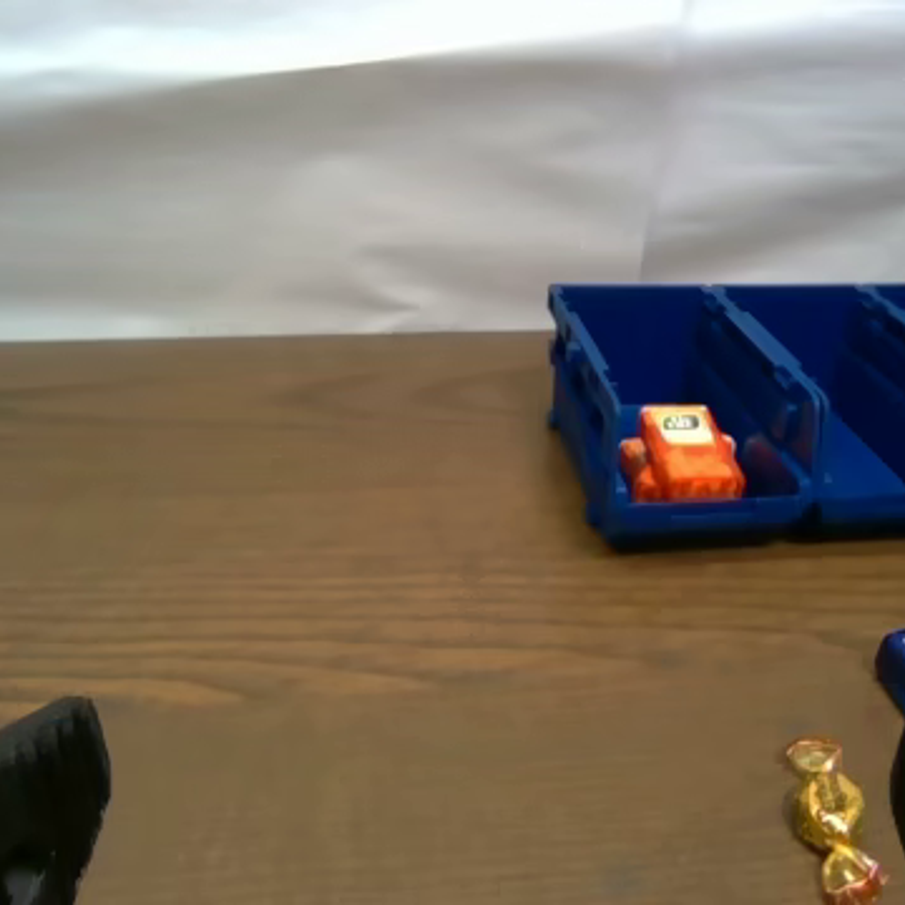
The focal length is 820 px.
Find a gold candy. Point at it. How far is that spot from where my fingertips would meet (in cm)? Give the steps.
Where the fingertips would meet: at (484, 756), depth ≈ 9.6 cm
Gold candy: at (828, 800), depth ≈ 27.2 cm
Forward = object depth − fingertip depth = 27.2 − 9.6 = 17.6 cm
Right of the fingertips ≈ 11.6 cm
Down from the fingertips ≈ 8.0 cm
Straight-line distance = √(forward² + right² + down²) = √(17.6² + 11.6² + 8.0²) = 22.5 cm
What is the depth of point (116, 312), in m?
0.59
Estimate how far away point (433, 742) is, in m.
0.30
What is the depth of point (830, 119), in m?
0.57
